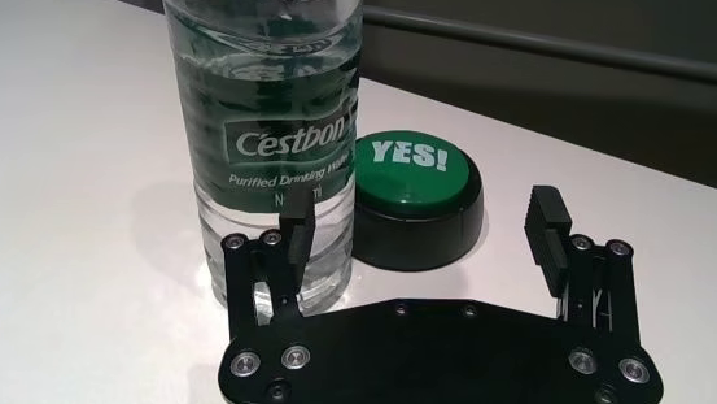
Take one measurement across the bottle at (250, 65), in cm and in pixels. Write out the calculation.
Actual span ≈ 5.7 cm
Opposite edges: (175, 65), (357, 65)
Span in pixels = 357 − 175 = 182 px
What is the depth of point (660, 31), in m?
0.71
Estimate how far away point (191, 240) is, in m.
0.26
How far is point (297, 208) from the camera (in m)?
0.16
